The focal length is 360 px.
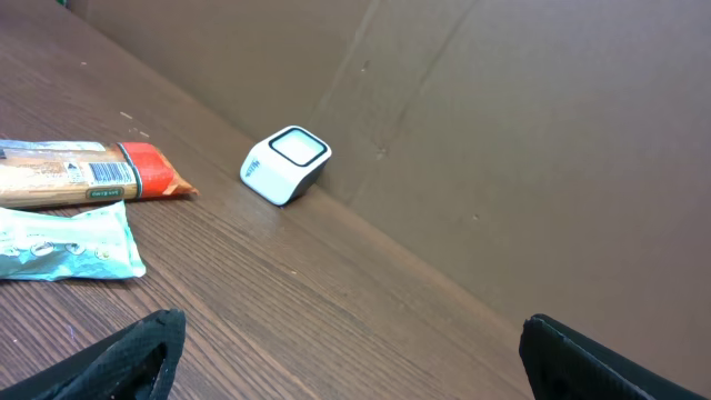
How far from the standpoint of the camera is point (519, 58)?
54.5cm

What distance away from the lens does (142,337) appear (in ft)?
0.261

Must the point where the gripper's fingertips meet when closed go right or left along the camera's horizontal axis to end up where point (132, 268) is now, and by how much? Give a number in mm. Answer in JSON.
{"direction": "left", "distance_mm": 179}

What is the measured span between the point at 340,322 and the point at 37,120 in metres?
0.430

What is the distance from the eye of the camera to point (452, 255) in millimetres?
641

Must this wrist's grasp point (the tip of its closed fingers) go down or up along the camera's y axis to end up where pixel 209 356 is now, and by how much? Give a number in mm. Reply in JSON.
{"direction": "down", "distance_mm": 91}

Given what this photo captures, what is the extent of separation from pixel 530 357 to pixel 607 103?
0.563m

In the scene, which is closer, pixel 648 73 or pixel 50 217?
pixel 50 217

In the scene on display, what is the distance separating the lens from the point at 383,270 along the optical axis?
1.792ft

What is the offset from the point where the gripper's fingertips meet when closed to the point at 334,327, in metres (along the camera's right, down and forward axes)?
(-0.018, 0.104, 0.293)

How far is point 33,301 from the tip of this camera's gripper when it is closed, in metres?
0.277

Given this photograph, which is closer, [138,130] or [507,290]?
[138,130]

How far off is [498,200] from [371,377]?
0.372 m

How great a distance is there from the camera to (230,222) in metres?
0.450

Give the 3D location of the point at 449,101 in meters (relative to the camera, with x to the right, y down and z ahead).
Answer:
(0.160, -0.160, 0.594)

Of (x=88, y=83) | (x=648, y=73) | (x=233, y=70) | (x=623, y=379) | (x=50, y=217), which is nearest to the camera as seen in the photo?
(x=623, y=379)

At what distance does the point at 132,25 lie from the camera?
0.800 m

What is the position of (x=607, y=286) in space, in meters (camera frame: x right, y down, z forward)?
(0.402, 0.138, 0.563)

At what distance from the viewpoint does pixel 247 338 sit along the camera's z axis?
0.319 meters

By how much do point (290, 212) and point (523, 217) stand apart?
0.376m

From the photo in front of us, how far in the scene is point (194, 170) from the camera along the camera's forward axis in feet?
1.672

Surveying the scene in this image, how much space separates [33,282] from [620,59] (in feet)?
2.307

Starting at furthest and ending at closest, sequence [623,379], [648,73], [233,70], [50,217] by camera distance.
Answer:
[233,70]
[648,73]
[50,217]
[623,379]

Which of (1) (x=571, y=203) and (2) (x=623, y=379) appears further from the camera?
(1) (x=571, y=203)

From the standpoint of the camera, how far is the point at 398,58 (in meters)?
0.610

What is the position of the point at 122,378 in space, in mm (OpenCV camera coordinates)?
(-47, 37, 73)

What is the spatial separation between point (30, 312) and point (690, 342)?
2.614ft
